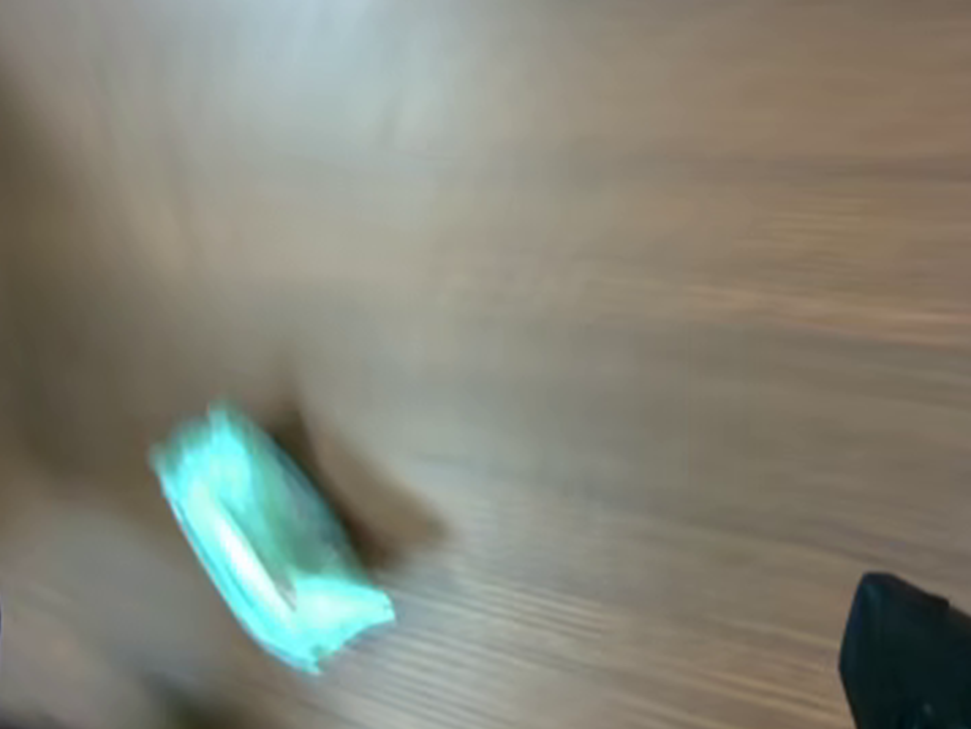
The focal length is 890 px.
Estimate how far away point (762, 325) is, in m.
0.30
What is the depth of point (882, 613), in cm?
8.7
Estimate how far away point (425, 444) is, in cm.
38.4
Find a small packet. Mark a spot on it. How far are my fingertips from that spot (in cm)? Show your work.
Where the fingertips would meet: pixel (417, 612), depth ≈ 9.5 cm
Small packet: pixel (254, 518), depth ≈ 39.1 cm
Forward = object depth - fingertip depth = 39.1 - 9.5 = 29.6 cm
Right of the fingertips ≈ -7.3 cm
Down from the fingertips ≈ 6.7 cm
Straight-line distance = √(forward² + right² + down²) = √(29.6² + (-7.3)² + 6.7²) = 31.2 cm
